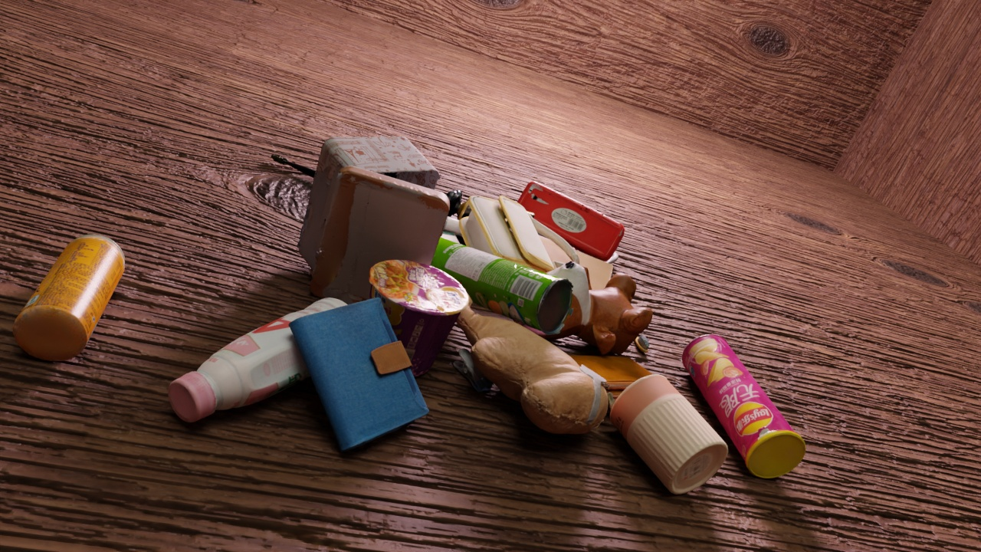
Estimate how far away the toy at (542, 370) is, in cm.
79.9
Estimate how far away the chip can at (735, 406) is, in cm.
90.8
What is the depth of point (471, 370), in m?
0.80
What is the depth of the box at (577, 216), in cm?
127.7
